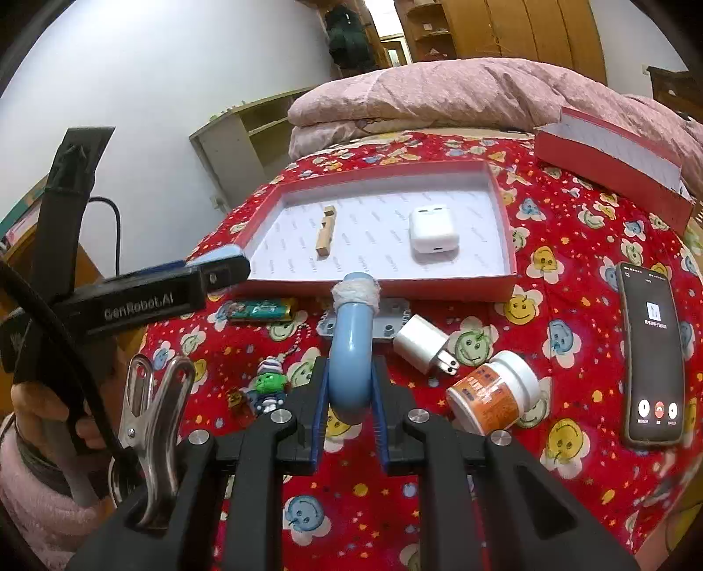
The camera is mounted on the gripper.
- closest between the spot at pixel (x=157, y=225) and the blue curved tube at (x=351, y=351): the blue curved tube at (x=351, y=351)
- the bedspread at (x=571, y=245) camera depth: 0.188 meters
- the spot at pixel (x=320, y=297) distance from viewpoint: 0.240 meters
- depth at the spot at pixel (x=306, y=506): 0.136 meters
